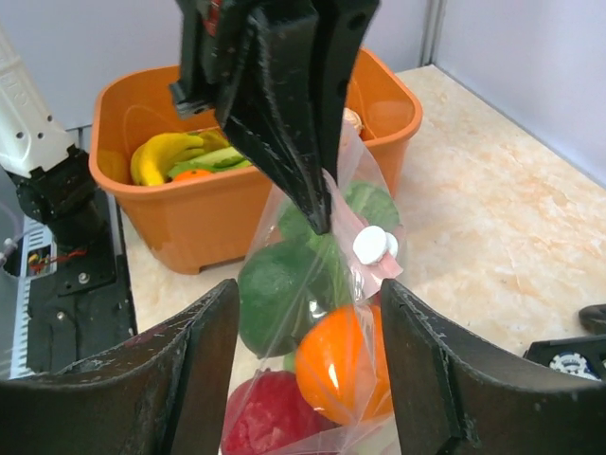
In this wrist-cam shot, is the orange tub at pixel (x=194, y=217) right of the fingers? no
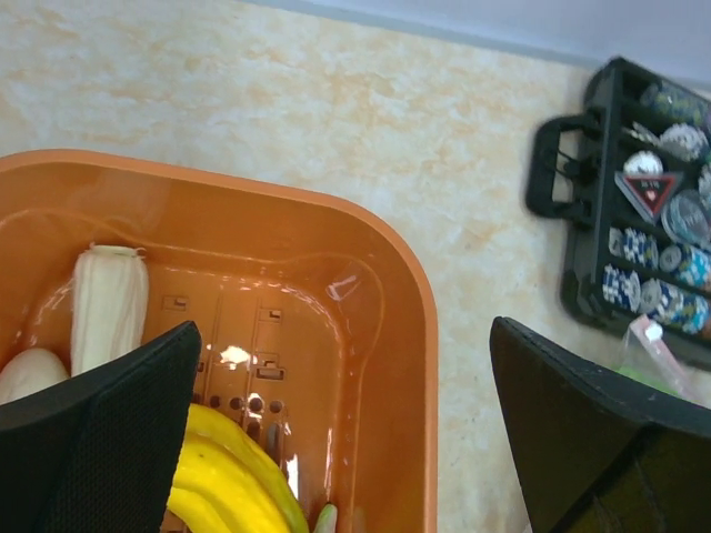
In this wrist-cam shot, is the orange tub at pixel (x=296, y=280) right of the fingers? no
